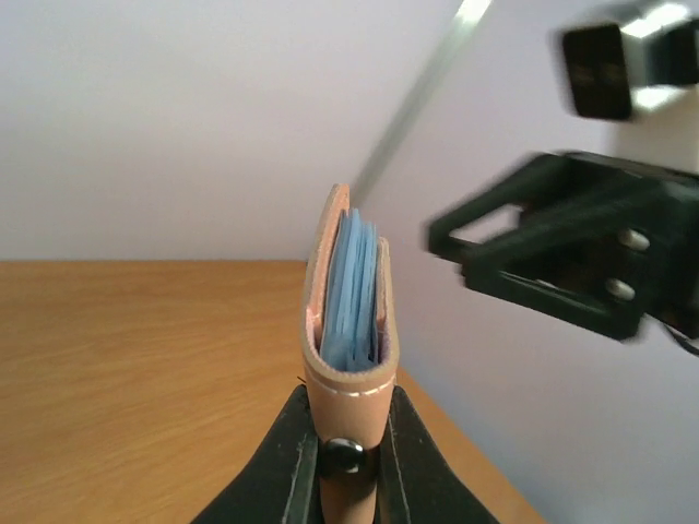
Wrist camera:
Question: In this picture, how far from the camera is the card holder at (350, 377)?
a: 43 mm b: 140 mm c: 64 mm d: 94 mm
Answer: c

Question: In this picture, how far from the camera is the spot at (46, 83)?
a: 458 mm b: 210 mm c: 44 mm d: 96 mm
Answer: a

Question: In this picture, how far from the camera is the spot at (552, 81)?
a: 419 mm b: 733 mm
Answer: b

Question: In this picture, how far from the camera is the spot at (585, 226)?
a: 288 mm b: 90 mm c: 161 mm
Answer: c

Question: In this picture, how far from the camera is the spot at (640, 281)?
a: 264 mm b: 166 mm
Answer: b

